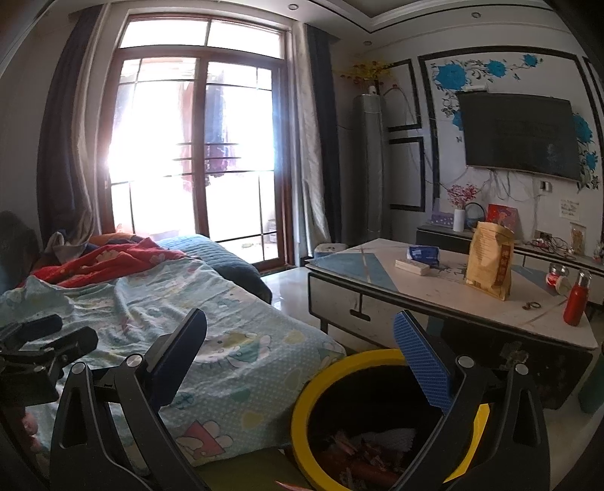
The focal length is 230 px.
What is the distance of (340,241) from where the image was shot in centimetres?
233.1

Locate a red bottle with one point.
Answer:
(576, 298)

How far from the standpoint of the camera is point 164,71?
1278 mm

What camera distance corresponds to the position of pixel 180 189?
5.464 feet

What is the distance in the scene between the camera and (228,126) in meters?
1.798

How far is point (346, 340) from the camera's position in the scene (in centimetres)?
108.4

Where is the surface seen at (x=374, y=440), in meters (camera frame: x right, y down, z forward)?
(0.146, 0.380, 0.323)

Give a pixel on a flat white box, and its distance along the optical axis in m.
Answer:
(412,266), 0.891 m

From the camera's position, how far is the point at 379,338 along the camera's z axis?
2.759ft

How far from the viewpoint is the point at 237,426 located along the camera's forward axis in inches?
7.53

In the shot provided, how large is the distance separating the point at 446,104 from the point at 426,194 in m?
1.011

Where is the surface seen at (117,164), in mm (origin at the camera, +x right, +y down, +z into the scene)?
(-1399, -641, 1273)

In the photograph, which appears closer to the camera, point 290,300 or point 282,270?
point 290,300

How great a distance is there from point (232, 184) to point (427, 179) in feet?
6.292

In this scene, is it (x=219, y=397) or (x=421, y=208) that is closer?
(x=219, y=397)

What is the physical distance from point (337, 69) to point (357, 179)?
1.357m

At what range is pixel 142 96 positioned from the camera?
48.93 inches

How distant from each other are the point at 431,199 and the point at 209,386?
2434 mm

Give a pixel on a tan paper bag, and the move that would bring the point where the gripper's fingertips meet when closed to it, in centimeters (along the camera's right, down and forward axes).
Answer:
(489, 261), offset (64.3, 0.8, 46.6)

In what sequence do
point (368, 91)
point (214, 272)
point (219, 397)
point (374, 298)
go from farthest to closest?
point (368, 91) → point (374, 298) → point (214, 272) → point (219, 397)
